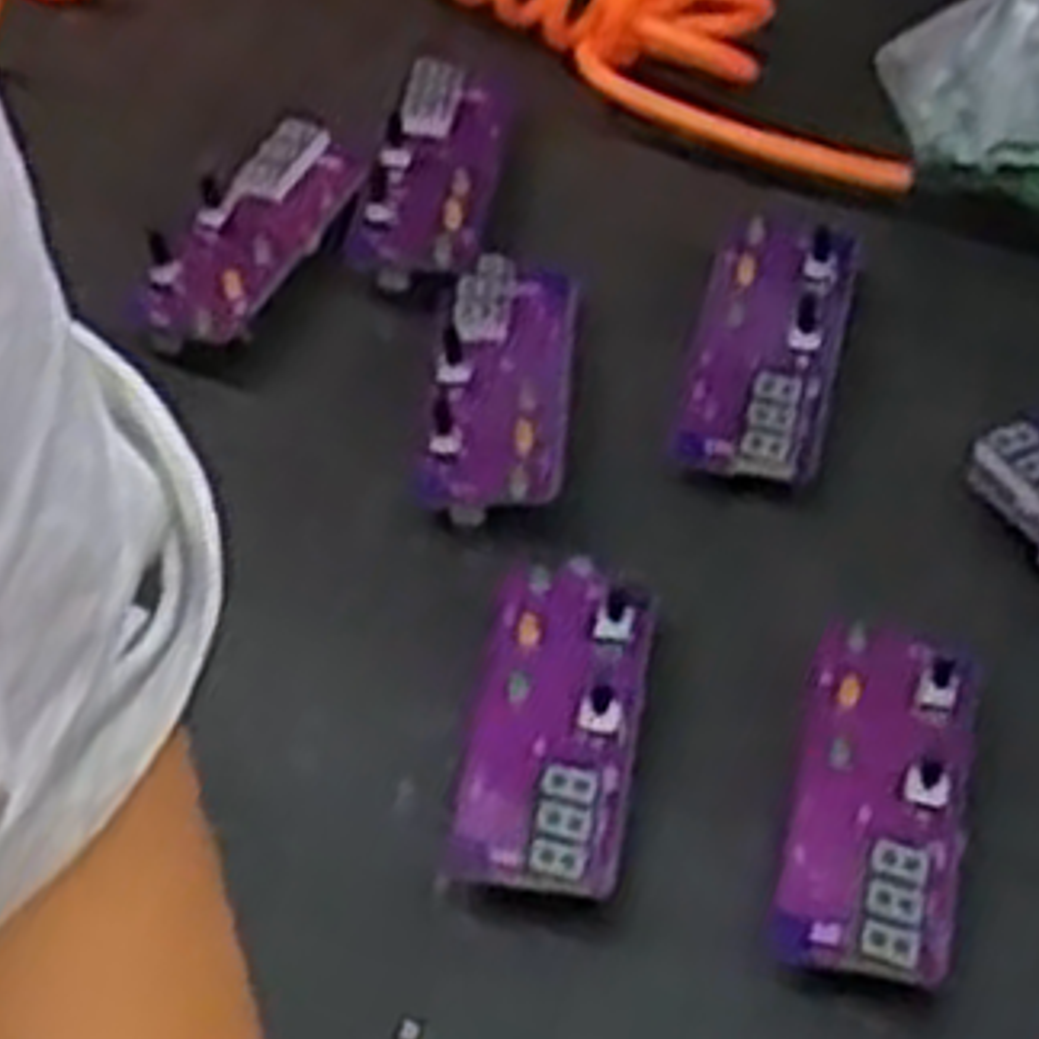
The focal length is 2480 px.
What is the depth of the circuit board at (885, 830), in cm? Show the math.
Endpoints: (911, 636), (853, 977)
Physical size ≈ 9.6 cm
Apparent size = sqrt((911 - 853)^2 + (977 - 636)^2) = 346 px
Depth = focal length * physical size / apparent size = 2480 * 9.6 / 346 = 68.8 cm
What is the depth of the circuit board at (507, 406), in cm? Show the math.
Endpoints: (502, 253), (467, 529)
Physical size ≈ 9.1 cm
Apparent size = sqrt((502 - 467)^2 + (529 - 253)^2) = 278 px
Depth = focal length * physical size / apparent size = 2480 * 9.1 / 278 = 81.2 cm
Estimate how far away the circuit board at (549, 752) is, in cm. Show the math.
Endpoints: (579, 558), (527, 894)
Physical size ≈ 10.2 cm
Apparent size = sqrt((579 - 527)^2 + (894 - 558)^2) = 340 px
Depth = focal length * physical size / apparent size = 2480 * 10.2 / 340 = 74.4 cm
